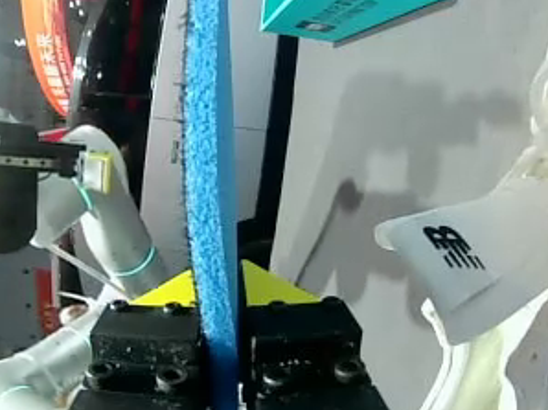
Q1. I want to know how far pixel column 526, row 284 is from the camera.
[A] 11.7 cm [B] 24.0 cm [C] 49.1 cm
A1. A

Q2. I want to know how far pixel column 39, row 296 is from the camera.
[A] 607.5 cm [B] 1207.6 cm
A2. A

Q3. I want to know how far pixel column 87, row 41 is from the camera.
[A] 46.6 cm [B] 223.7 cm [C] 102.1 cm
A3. B

